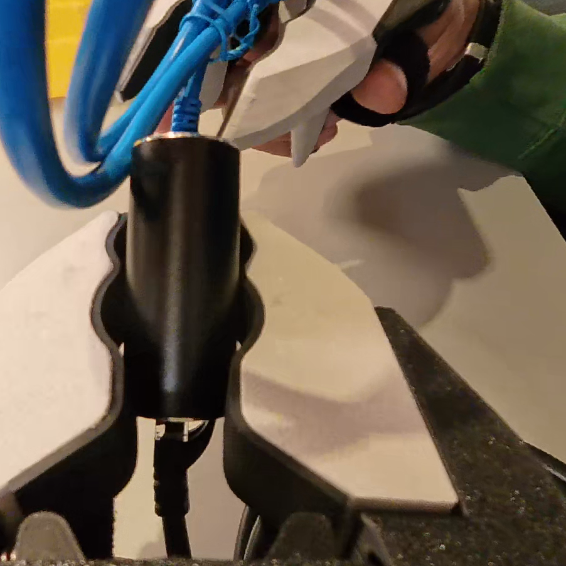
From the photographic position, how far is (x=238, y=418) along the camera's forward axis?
0.074 metres

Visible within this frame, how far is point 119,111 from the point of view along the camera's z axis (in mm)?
364

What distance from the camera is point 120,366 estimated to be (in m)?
0.076

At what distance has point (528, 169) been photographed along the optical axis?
324 mm

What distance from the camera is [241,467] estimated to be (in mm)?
74

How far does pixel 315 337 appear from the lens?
9.0cm

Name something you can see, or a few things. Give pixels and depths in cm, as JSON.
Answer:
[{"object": "switch", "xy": [182, 282], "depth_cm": 8.7}]
